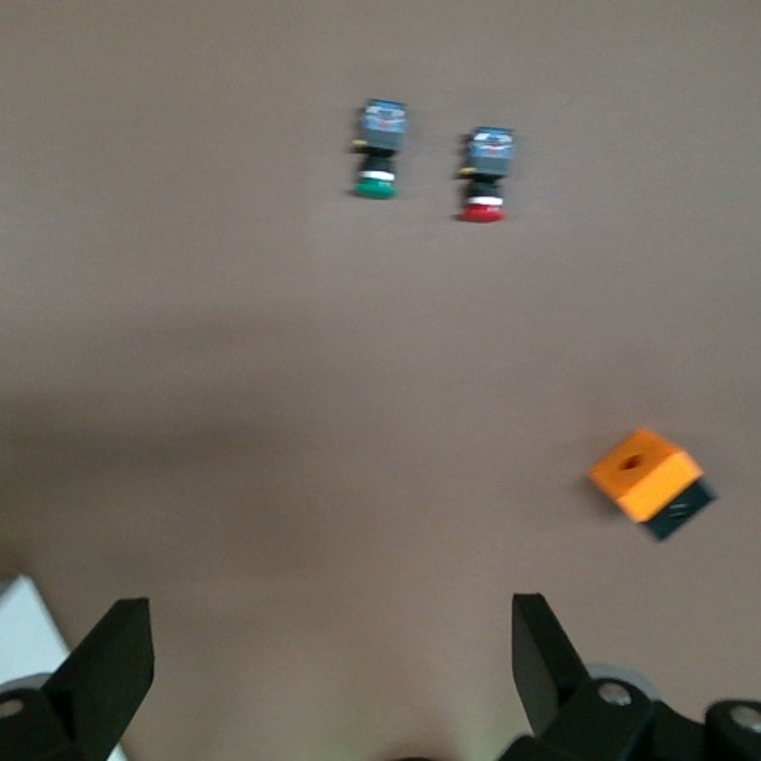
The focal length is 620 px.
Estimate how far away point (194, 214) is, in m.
0.56
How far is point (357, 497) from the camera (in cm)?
63.5
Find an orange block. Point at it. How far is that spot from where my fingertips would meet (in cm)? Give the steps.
Where the fingertips would meet: at (332, 606), depth ≈ 16.4 cm
Orange block: at (646, 471), depth ≈ 58.0 cm
Forward = object depth - fingertip depth = 58.0 - 16.4 = 41.6 cm
Right of the fingertips ≈ 27.0 cm
Down from the fingertips ≈ 2.4 cm
Straight-line distance = sqrt(forward^2 + right^2 + down^2) = sqrt(41.6^2 + 27.0^2 + 2.4^2) = 49.7 cm
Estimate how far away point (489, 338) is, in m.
0.61
